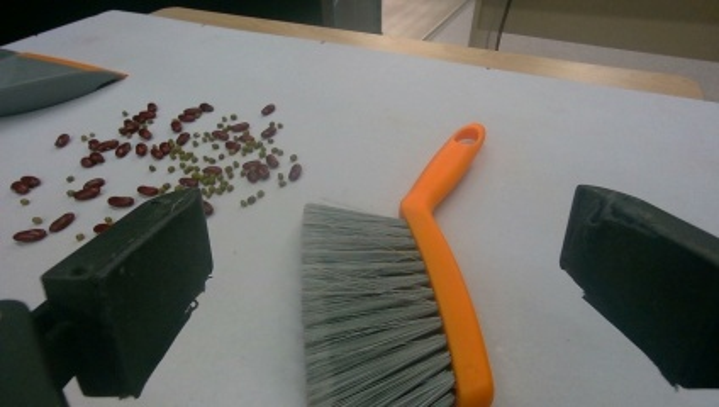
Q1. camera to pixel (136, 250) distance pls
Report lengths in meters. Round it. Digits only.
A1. 0.06

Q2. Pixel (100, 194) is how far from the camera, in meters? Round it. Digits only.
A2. 0.26

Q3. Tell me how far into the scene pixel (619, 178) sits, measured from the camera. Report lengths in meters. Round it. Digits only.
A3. 0.25

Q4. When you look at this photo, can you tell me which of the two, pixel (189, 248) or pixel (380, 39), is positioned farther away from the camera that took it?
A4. pixel (380, 39)

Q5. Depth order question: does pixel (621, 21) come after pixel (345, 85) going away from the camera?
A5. yes

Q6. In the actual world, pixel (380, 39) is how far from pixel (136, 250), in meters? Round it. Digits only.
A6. 0.51

